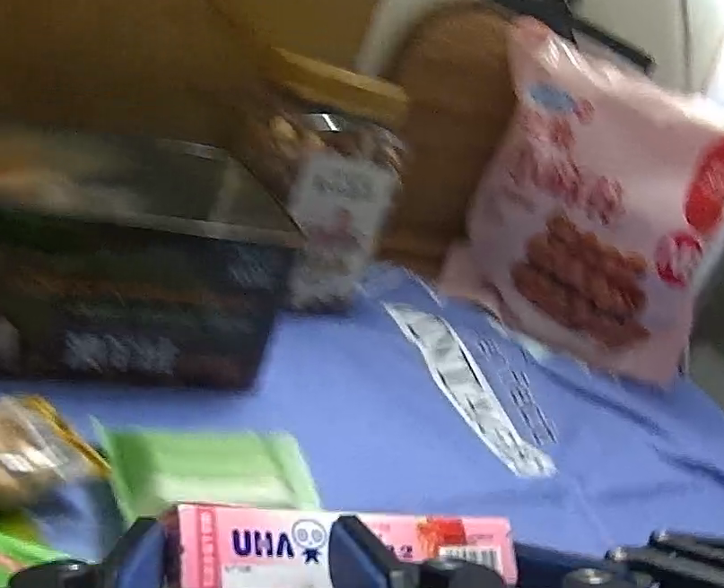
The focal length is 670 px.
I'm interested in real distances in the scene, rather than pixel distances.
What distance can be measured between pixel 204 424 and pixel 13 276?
0.353 ft

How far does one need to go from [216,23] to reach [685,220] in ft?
1.17

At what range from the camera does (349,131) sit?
38.6 cm

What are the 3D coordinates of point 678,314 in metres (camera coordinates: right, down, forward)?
(0.254, 0.009, 0.494)

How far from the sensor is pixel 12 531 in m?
0.19

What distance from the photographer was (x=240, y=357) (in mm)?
314

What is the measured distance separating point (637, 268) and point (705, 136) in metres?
0.12

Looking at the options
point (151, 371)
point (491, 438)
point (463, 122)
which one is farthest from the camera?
point (463, 122)

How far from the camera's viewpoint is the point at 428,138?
50.4 centimetres

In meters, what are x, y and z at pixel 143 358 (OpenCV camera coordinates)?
(-0.098, 0.028, 0.288)

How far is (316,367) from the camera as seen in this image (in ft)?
1.21

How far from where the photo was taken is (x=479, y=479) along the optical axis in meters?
0.33

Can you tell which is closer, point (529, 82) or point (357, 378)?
point (357, 378)

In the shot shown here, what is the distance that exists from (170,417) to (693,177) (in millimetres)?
409

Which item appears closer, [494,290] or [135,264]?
[135,264]

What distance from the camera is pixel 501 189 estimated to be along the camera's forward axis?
0.51m

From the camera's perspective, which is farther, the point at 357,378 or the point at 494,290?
the point at 494,290

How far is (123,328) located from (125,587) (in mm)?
197

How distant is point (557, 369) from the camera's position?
1.531 feet

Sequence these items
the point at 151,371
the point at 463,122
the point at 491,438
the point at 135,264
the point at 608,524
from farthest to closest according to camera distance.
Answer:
the point at 463,122 > the point at 491,438 > the point at 608,524 > the point at 151,371 > the point at 135,264

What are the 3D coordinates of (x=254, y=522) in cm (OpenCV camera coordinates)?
(-2.4, 5.2, 14.6)

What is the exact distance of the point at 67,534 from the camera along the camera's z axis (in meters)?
0.20

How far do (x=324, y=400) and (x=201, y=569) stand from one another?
0.21m
